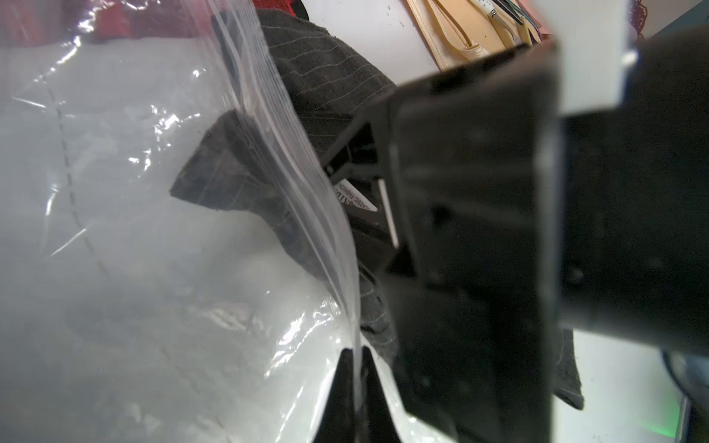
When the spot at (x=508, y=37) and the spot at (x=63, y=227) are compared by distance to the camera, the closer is the spot at (x=63, y=227).
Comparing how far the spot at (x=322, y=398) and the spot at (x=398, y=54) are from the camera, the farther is the spot at (x=398, y=54).
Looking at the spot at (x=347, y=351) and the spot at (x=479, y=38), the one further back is the spot at (x=479, y=38).
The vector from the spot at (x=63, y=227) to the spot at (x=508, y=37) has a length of 489 mm.
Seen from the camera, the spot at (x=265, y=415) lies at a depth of 131 mm.
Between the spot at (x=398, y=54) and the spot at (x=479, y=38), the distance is 143 mm.
